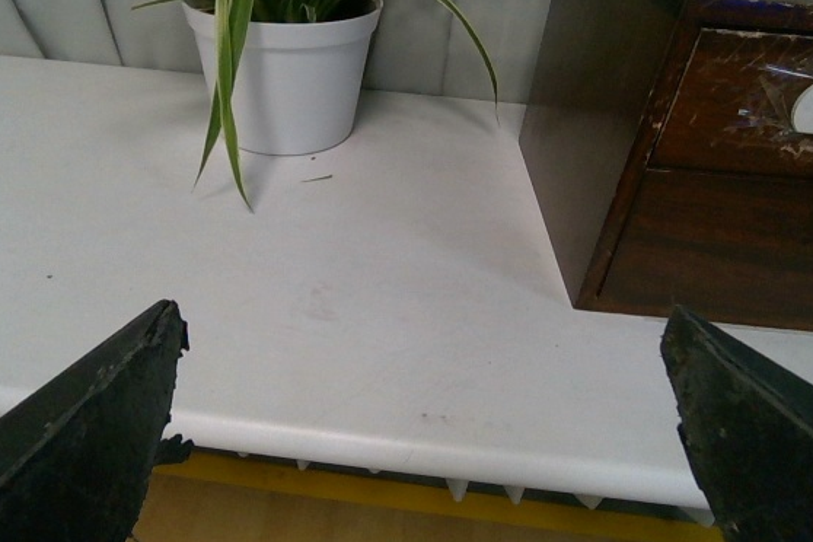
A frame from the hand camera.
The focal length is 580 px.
I need the distance from the fingertips to the drawer located at [743, 82]. -> Distance is 29.6 centimeters.
